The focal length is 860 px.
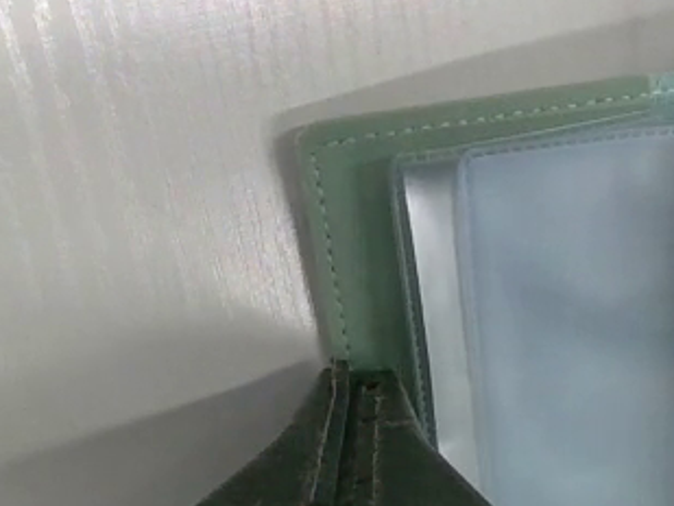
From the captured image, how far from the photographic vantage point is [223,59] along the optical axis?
0.136m

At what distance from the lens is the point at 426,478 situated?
9.2 centimetres

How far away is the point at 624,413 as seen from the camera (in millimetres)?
151

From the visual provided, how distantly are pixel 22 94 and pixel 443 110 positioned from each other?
0.222 feet

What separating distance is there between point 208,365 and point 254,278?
1.6cm

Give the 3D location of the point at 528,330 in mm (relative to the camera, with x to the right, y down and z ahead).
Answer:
(34, 14, 147)

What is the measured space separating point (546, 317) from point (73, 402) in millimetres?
79

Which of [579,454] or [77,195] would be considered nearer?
[77,195]

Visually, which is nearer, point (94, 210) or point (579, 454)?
point (94, 210)

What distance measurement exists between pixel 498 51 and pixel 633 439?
0.075 meters

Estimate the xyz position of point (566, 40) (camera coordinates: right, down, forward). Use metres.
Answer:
(0.043, -0.040, 0.158)

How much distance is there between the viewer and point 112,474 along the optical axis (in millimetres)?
139

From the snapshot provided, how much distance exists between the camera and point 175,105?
0.134 m

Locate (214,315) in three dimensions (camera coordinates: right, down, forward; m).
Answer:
(-0.020, 0.010, 0.141)

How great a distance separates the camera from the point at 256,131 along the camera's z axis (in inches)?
5.48

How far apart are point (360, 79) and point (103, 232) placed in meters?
0.048

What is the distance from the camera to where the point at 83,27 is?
0.128 metres

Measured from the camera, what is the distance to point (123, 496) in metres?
0.140

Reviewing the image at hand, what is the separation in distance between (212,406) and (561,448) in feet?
0.206

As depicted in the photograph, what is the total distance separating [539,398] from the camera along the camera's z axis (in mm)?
150
